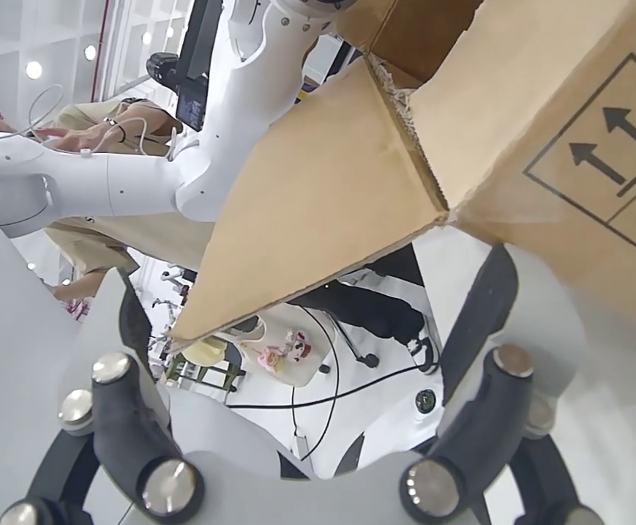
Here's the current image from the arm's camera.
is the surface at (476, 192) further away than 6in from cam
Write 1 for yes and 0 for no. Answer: 0
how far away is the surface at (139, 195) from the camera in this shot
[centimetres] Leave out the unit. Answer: 50.7
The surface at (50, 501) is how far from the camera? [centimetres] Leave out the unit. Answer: 6.6
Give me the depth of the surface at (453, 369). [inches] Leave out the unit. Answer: 3.7
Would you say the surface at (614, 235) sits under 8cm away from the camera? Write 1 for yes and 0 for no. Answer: 0
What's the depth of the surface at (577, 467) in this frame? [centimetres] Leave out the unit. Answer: 19.3
